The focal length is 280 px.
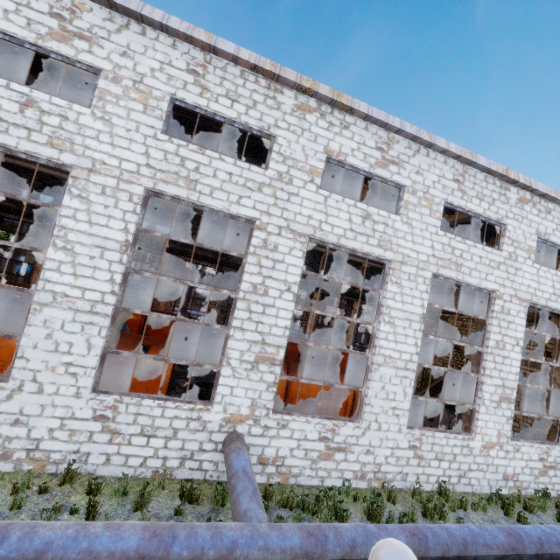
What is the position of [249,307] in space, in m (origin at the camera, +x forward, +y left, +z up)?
(7.64, 0.82, -0.75)

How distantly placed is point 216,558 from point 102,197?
24.2 ft

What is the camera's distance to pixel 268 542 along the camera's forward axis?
425 cm

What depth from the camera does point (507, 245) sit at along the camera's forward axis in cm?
1027

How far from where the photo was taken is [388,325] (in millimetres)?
8805

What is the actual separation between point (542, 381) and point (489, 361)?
10.5 meters

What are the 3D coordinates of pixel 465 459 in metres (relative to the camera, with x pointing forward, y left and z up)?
(9.46, -6.28, -6.08)

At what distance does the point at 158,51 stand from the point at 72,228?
505 centimetres

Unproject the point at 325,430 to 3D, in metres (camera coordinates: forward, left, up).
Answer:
(8.12, -1.31, -4.35)

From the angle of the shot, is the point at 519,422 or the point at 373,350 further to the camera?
the point at 519,422

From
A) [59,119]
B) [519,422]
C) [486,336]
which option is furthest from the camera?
[519,422]

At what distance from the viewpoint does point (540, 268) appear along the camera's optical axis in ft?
35.1

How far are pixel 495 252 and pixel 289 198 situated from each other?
26.0 feet

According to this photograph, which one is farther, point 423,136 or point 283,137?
point 423,136

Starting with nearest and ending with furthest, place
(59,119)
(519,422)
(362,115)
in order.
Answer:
(59,119) < (362,115) < (519,422)

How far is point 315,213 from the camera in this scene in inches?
325

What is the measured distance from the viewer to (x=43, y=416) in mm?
6301

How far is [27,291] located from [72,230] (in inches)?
67.0

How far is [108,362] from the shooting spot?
9.21m

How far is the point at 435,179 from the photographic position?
9.48 metres

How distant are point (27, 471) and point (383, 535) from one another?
7507mm

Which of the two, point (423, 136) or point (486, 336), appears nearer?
point (423, 136)

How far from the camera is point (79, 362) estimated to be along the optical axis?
652 centimetres
